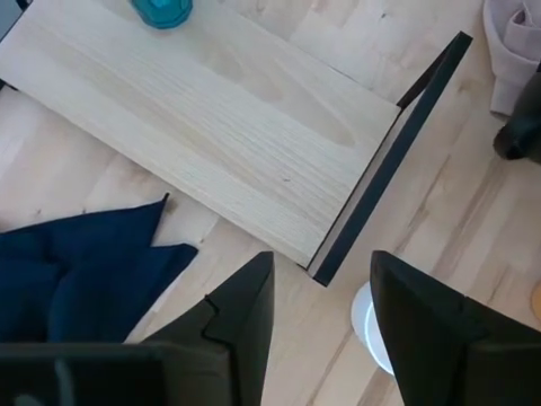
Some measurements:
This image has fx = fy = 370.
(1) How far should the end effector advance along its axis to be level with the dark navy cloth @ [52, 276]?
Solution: About 23 cm.
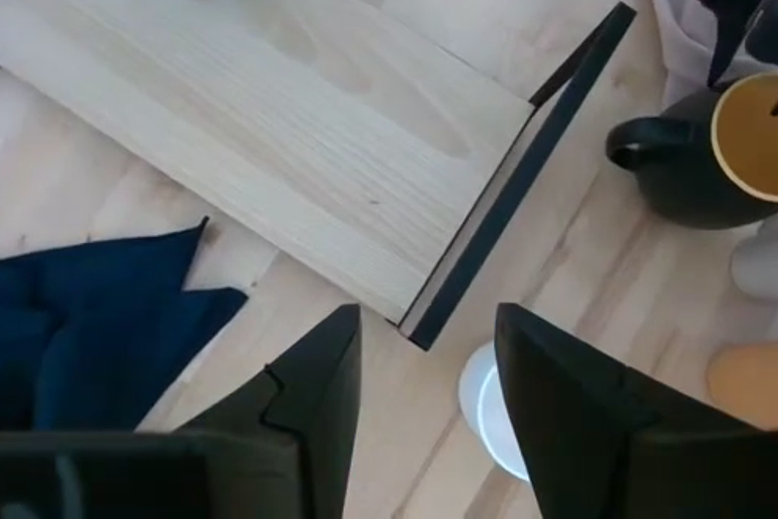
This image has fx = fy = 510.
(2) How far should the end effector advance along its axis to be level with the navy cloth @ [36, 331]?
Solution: About 22 cm.
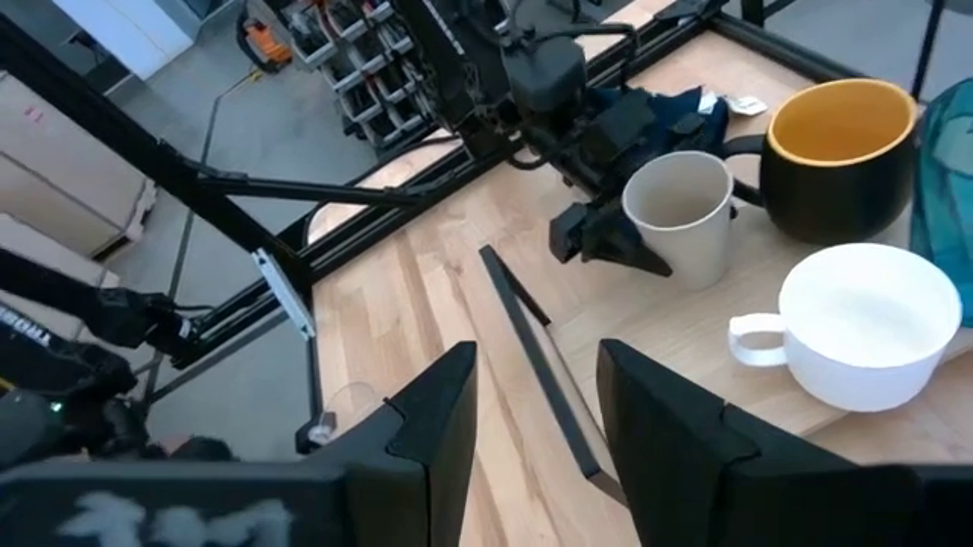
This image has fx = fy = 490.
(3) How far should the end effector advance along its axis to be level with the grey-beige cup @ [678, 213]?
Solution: About 33 cm.
